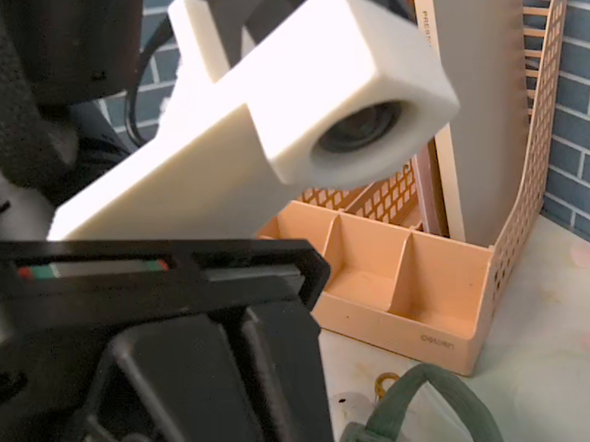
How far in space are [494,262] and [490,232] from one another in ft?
0.217

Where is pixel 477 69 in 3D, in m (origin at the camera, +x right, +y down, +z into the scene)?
(0.176, -0.135, 0.482)

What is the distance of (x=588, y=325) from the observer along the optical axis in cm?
51.2

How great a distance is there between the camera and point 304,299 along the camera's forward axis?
6.45 inches

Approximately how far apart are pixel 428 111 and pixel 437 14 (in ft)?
1.165

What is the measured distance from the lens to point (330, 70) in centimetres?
8.7

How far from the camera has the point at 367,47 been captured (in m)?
0.085

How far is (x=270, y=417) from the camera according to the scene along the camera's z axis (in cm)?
11.9

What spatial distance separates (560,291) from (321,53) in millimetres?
560

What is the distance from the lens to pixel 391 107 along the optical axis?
9.9 cm

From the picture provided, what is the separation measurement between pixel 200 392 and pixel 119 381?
18mm

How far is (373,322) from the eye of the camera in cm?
51.0

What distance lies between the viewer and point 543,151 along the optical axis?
623mm

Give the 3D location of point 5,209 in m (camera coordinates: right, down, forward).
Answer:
(-0.075, -0.004, 0.163)

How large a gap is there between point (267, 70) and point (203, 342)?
2.14 inches

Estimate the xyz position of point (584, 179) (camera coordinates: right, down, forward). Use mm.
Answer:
(368, -48, 626)

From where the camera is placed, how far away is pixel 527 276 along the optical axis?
584mm

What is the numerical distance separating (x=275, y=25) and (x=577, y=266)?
23.43 inches
